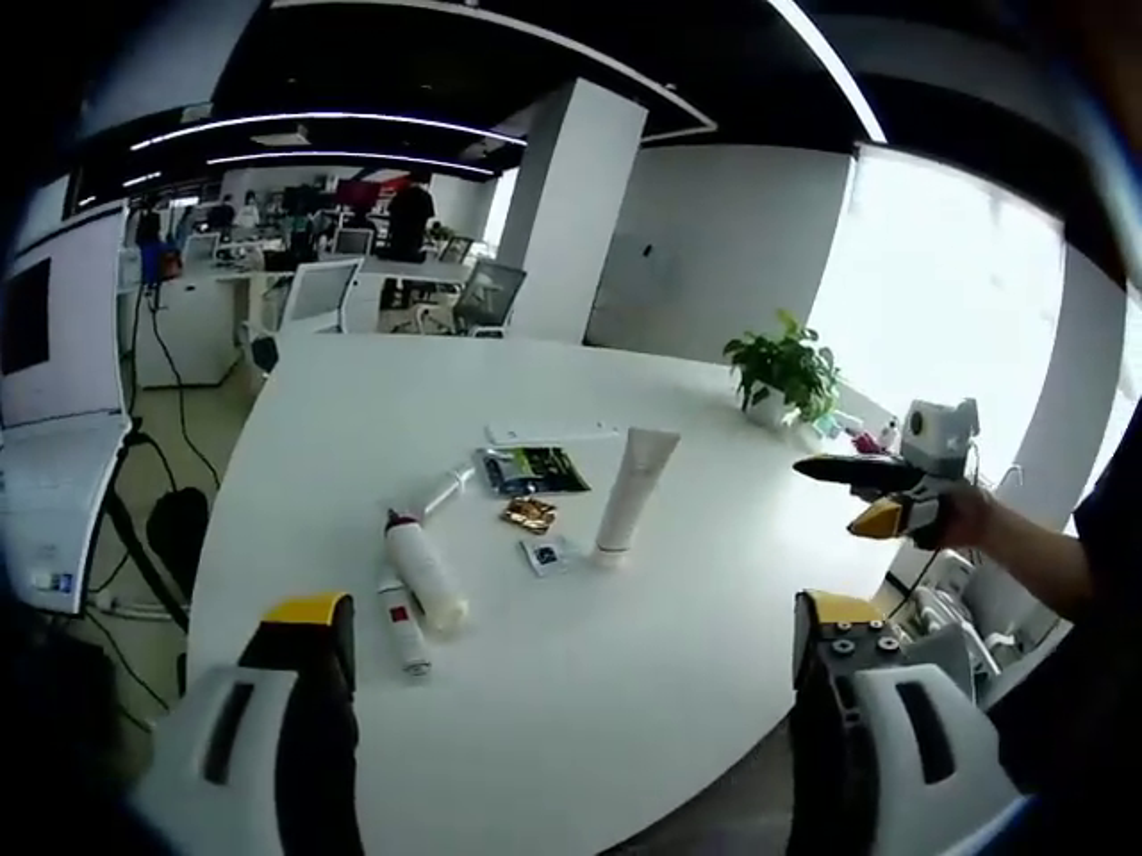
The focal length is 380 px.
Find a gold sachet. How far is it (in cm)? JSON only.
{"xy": [529, 518], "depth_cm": 48.0}
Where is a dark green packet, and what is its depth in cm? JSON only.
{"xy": [532, 469], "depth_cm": 57.8}
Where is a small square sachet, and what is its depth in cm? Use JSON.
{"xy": [546, 559], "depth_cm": 42.4}
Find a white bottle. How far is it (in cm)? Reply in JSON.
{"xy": [430, 576], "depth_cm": 31.8}
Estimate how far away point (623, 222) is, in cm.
368.3
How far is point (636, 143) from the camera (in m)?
2.512
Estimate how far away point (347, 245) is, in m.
3.102
